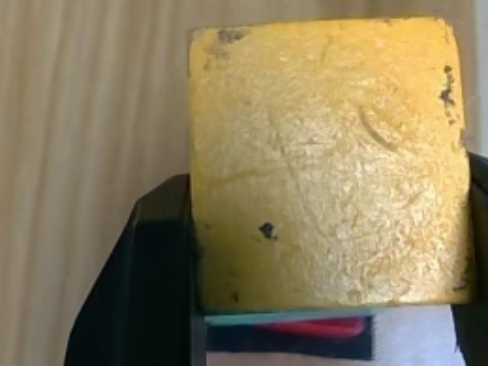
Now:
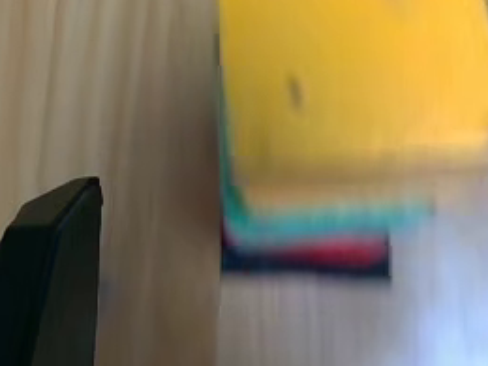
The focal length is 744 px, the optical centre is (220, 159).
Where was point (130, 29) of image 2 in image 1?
[123, 104]
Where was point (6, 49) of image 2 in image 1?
[4, 123]
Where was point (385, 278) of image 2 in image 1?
[368, 358]
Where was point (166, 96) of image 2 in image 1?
[156, 170]
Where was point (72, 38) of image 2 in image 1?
[67, 112]
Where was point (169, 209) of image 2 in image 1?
hidden
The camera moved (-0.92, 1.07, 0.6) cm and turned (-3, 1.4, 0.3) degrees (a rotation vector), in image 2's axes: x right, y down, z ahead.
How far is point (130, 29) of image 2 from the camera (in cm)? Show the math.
In image 1: (123, 104)
Lens distortion: small
Corrected for the turn = (123, 104) rotated by (3, -1.4, -0.3) degrees = (103, 65)
Shift in y = 65 − 29 = 36 px
Pixels from centre = 65 − 159 = -94 px
Depth = (focal length × move down − pixels from centre × move ahead) ÷ shift = (744 × 1.07 − (-94) × 0.6) ÷ 36 = (796.08 − (-56.4)) ÷ 36 = 852.48 ÷ 36 = 23.7 cm
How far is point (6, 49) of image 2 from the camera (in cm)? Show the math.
In image 1: (4, 123)
Lens distortion: small
Corrected for the turn = (4, 123) rotated by (3, -1.4, -0.3) degrees = (-17, 85)
Shift in y = 85 − 49 = 36 px
Pixels from centre = 85 − 159 = -74 px
Depth = (focal length × move down − pixels from centre × move ahead) ÷ shift = (744 × 1.07 − (-74) × 0.6) ÷ 36 = (796.08 − (-44.4)) ÷ 36 = 840.48 ÷ 36 = 23.3 cm
